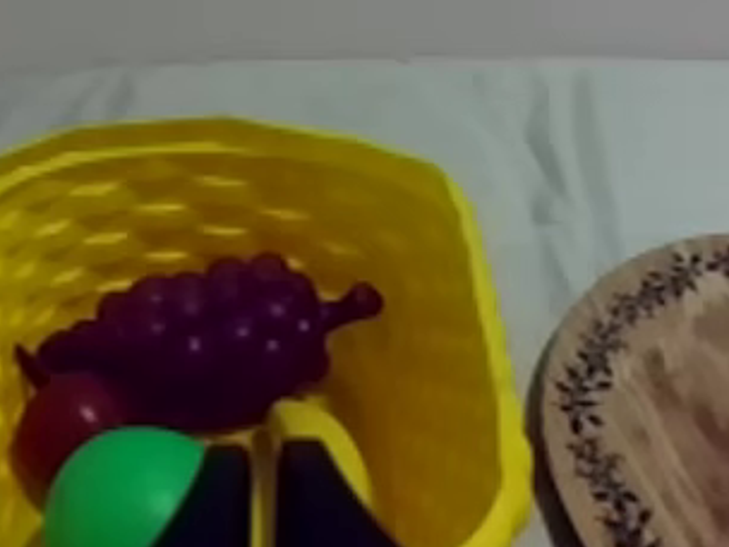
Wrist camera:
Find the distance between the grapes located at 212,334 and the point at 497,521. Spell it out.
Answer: Six inches.
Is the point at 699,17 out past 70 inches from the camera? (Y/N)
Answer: N.
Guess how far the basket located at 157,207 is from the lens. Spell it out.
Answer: Fifteen inches.
